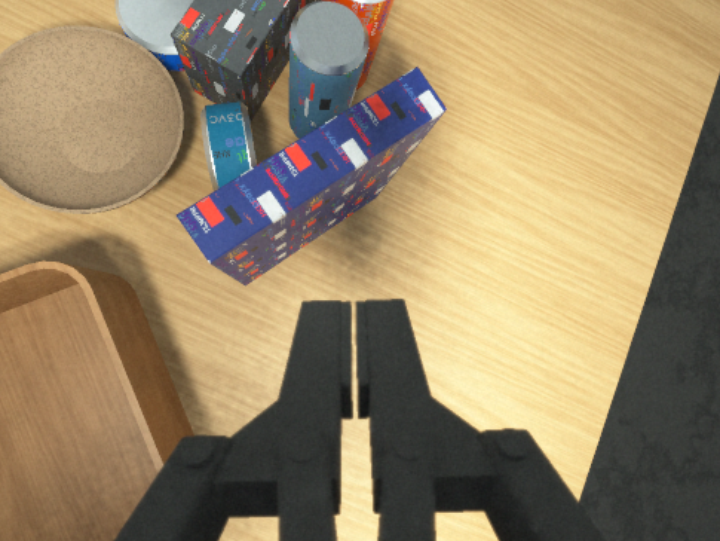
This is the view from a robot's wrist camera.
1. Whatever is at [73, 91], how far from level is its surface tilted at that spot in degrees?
28
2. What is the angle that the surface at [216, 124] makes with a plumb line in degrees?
72
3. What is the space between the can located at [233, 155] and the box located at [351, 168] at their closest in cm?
1.6
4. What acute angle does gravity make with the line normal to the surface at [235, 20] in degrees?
0
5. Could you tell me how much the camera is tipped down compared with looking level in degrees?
79
